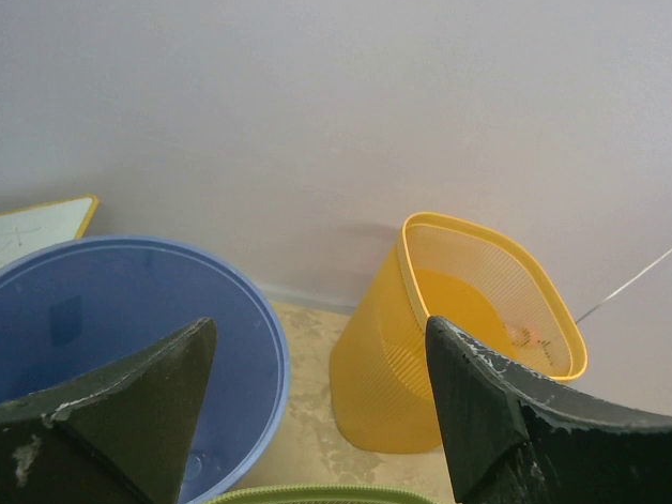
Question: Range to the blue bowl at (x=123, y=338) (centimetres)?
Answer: about 45.9 centimetres

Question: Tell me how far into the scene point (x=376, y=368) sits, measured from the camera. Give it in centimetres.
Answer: about 53.7 centimetres

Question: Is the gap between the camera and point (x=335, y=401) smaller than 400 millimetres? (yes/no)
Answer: no

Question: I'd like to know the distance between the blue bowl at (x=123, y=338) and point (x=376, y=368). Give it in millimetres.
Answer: about 302 millimetres

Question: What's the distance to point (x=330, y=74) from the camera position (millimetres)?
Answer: about 523 millimetres

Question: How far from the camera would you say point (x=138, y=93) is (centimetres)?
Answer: about 51.9 centimetres

